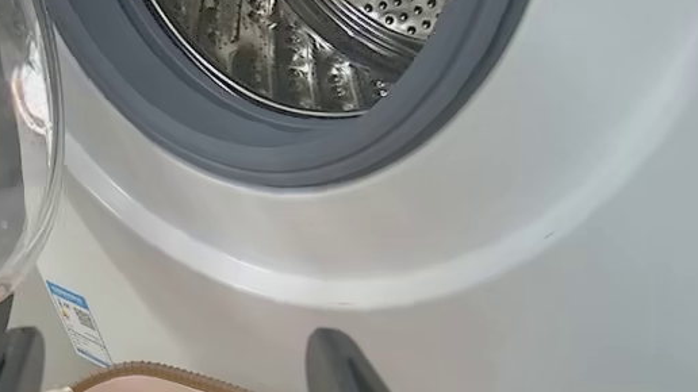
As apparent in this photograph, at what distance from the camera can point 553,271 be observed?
318 millimetres

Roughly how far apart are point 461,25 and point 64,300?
46.6 centimetres

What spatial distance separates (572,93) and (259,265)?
0.715 feet

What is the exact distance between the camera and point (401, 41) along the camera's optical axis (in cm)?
66.3

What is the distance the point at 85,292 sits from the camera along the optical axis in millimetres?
563

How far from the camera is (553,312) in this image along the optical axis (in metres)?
0.329

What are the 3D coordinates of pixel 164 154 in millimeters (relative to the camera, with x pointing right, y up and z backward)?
(-121, 28, -434)

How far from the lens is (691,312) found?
297mm

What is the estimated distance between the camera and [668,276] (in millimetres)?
294

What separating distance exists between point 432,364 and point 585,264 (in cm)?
11.0

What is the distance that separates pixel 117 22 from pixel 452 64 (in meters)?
0.235

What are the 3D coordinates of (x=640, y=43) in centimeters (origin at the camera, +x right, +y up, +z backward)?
(9.9, 5.3, -27.0)

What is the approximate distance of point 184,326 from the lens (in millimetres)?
498

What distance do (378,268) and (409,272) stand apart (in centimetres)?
2.0

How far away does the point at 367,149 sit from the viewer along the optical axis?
35.1 cm

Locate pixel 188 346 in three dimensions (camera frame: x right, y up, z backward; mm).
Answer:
(-123, -122, -511)

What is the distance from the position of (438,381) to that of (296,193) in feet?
0.430

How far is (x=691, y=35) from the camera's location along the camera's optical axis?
0.255 metres
